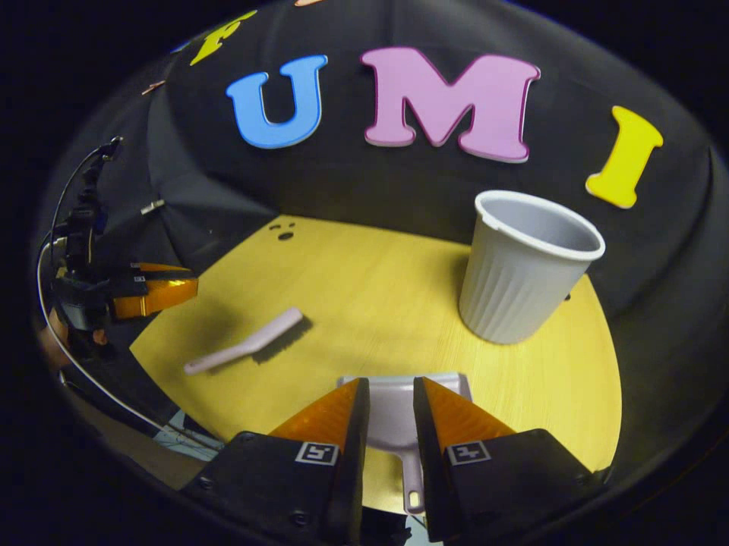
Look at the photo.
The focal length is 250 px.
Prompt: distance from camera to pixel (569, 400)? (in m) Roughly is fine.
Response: 0.28 m

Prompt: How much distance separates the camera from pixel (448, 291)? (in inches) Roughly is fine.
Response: 22 in

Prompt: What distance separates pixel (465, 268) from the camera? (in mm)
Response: 618 mm

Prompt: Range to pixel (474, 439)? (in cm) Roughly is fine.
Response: 7 cm

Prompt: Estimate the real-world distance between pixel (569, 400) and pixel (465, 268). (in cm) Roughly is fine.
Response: 47 cm

